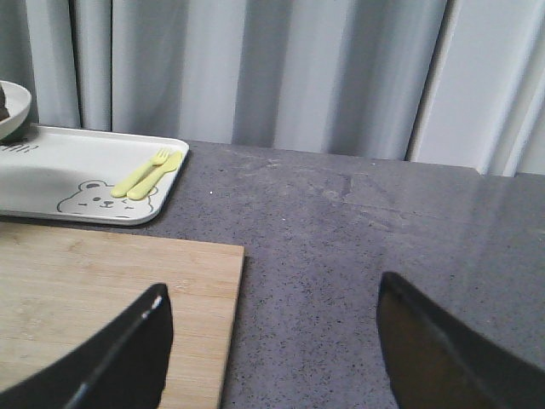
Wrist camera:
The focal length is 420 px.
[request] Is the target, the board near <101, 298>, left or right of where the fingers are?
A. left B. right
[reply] A
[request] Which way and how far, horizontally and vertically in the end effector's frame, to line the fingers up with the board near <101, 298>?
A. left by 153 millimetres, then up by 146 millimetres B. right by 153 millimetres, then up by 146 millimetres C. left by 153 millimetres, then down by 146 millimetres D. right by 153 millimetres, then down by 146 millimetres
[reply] C
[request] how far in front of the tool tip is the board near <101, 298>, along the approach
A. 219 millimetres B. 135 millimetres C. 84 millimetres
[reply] A
